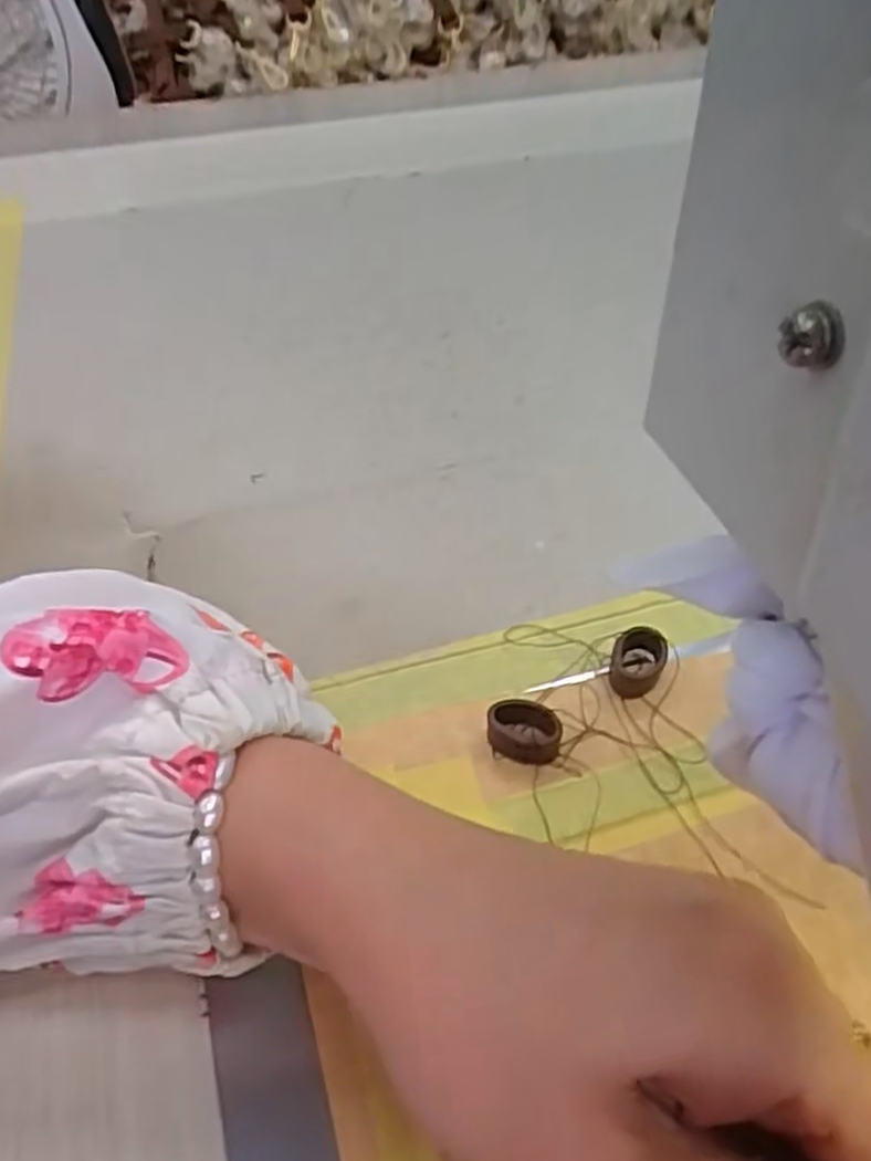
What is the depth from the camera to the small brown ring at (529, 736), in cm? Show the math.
Opposite edges: (486, 732), (562, 732)
Physical span across the line of sight ≈ 2.1 cm
Apparent span = 562 − 486 = 76 px
Focal length ≈ 880 px
Depth = focal length × physical span ÷ apparent span = 880 × 2.1 ÷ 76 = 24.3 cm
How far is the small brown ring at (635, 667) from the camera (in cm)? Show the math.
Opposite edges: (637, 626), (637, 698)
Physical span across the line of sight ≈ 2.1 cm
Apparent span = 698 − 626 = 72 px
Depth = focal length × physical span ÷ apparent span = 880 × 2.1 ÷ 72 = 25.7 cm
